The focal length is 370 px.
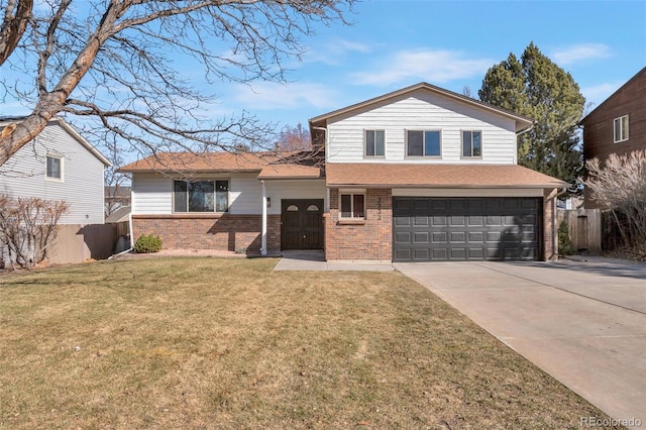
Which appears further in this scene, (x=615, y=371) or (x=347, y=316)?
(x=347, y=316)

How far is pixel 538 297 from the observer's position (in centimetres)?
738

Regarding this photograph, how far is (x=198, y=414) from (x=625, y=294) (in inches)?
332

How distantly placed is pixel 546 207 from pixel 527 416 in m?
11.7

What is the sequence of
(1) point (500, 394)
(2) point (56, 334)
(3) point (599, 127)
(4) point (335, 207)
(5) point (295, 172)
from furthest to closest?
(3) point (599, 127) → (5) point (295, 172) → (4) point (335, 207) → (2) point (56, 334) → (1) point (500, 394)

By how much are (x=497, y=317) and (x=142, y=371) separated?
16.9 ft

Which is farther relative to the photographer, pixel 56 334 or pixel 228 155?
pixel 228 155

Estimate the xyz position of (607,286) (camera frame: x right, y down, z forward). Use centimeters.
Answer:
(642, 161, 847)

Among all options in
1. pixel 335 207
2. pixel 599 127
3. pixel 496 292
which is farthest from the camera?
pixel 599 127

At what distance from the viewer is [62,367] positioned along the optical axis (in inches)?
162

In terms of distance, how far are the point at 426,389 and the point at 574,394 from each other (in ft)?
4.46

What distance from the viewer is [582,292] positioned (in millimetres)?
7820

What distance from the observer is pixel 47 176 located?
55.4 feet

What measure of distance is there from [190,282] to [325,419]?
661 centimetres

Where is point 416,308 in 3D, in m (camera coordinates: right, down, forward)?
(1.64, 1.64, 6.57)

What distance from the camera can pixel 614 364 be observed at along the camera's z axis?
13.6ft

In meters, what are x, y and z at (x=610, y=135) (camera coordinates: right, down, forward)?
(15.82, -4.37, 20.64)

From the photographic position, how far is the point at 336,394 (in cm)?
353

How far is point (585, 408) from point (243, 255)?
12.8 metres

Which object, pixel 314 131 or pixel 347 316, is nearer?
pixel 347 316

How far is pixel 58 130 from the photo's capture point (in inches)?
701

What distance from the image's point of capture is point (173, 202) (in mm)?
15961

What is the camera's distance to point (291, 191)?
1527cm
